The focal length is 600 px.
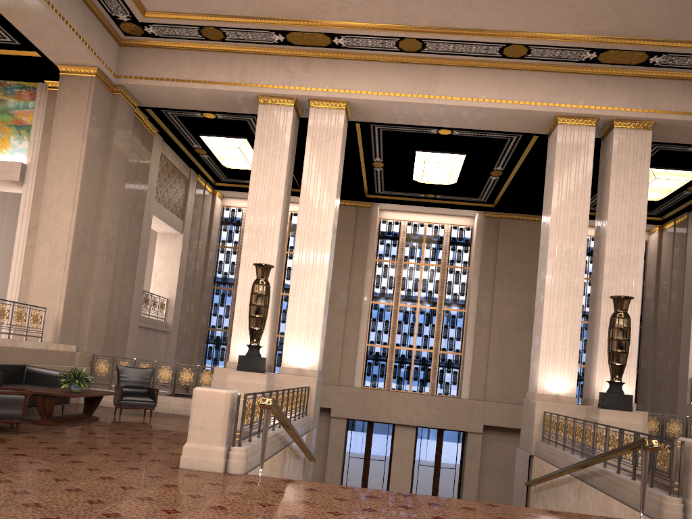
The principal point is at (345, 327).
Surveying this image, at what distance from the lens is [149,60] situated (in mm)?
11807

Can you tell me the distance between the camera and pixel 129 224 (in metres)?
13.2

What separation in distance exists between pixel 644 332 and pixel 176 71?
577 inches

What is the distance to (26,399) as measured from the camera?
6.95 meters

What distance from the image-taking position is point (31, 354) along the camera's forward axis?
395 inches

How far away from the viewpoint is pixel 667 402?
1628 cm

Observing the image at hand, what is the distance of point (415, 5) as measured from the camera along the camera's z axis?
32.7 ft

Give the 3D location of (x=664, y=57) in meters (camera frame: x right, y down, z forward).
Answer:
(5.64, -4.79, 10.54)

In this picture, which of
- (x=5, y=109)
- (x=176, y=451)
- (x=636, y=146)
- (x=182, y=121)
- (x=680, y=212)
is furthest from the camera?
(x=680, y=212)

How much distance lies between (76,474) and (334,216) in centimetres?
762

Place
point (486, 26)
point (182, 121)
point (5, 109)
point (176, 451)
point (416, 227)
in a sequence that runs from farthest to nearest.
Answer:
point (416, 227)
point (182, 121)
point (5, 109)
point (486, 26)
point (176, 451)

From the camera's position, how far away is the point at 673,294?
1653 cm

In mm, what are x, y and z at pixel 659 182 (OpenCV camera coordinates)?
(7409, -3423, 14052)

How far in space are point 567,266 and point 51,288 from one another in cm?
956

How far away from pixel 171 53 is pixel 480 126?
6.33m

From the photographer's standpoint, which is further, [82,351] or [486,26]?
[82,351]

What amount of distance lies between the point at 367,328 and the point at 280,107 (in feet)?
27.4

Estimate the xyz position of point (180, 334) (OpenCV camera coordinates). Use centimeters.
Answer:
(-475, 18, 1712)

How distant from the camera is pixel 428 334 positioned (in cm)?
1845

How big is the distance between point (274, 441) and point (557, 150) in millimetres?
7828

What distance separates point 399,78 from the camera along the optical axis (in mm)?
11401

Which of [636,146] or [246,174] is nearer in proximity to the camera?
[636,146]

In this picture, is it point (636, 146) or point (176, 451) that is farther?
point (636, 146)
